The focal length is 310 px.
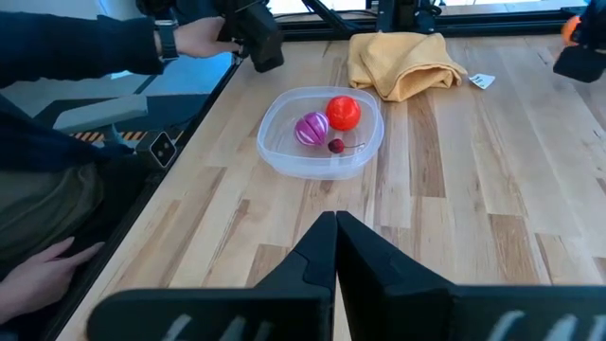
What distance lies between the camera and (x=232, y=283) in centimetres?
34.2

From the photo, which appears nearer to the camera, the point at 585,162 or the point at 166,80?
the point at 585,162

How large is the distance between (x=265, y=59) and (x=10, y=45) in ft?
1.152

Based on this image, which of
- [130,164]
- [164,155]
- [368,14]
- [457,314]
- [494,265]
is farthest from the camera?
[368,14]

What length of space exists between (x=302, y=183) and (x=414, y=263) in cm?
36.9

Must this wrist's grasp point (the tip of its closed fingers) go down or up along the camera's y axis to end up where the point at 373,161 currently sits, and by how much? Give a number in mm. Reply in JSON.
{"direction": "up", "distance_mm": 33}

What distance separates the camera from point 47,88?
2.448 meters

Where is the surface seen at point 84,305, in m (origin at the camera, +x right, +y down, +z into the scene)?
(-0.251, 0.151, 0.342)

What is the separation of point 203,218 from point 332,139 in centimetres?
22.6

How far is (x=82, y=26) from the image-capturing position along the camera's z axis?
450 mm

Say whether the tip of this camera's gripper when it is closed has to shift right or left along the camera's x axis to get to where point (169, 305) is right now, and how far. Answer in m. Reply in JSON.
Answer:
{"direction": "left", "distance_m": 0.026}

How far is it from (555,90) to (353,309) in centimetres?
62.7

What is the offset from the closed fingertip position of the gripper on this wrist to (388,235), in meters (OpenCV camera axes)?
(0.085, 0.058, 0.255)

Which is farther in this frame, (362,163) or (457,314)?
(362,163)

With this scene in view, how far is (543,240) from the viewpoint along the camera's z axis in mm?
340

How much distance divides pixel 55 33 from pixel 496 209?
64.6 centimetres

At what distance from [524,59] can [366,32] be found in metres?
0.332

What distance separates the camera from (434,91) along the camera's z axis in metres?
0.556

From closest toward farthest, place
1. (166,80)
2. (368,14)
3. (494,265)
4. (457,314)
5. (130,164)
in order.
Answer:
(457,314) → (494,265) → (130,164) → (368,14) → (166,80)

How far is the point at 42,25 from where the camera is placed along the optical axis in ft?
1.423

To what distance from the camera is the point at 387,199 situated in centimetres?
40.1

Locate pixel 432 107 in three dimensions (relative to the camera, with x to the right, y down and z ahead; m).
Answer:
(0.212, -0.109, 0.524)

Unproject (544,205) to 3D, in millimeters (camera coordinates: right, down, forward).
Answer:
(288, 41, 370)

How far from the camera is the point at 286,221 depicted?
39.4 cm

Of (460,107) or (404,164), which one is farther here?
(460,107)

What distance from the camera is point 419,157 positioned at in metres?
0.446

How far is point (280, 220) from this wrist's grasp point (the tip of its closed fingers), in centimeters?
29.4
